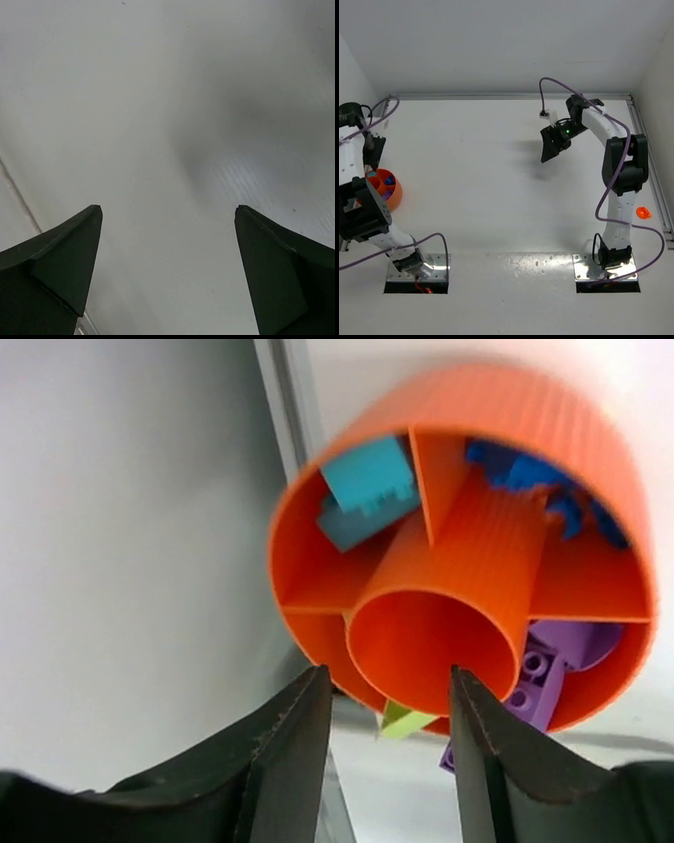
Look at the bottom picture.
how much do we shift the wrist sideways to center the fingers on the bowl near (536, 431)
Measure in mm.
45 mm right or so.
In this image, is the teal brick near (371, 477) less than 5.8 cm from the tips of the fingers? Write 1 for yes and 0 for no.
0
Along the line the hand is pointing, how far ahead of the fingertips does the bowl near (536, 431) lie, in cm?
Approx. 6.7 cm.
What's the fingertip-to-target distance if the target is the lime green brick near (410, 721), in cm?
Estimated at 8.9 cm.
